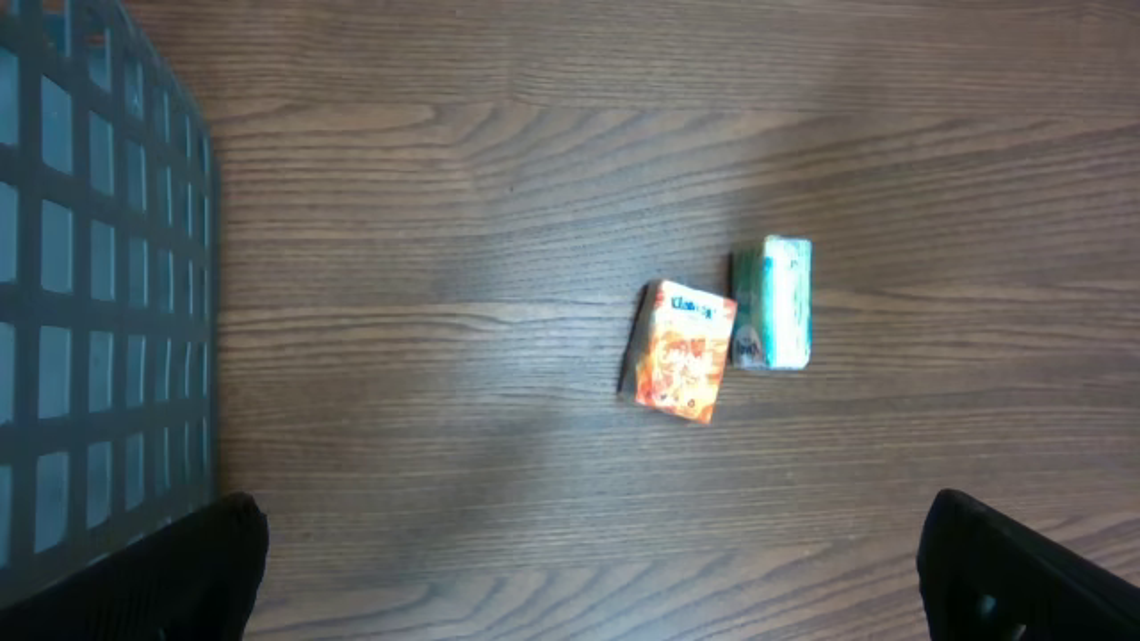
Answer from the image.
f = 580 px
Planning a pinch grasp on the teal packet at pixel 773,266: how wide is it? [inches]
1.6 inches, roughly.

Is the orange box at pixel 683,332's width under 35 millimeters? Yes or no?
no

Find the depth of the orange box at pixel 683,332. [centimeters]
Looks like 33.6 centimeters.

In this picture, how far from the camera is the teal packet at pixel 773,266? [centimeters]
Its depth is about 32.4 centimeters.

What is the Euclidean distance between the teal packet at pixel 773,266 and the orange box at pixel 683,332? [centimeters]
6.2 centimeters

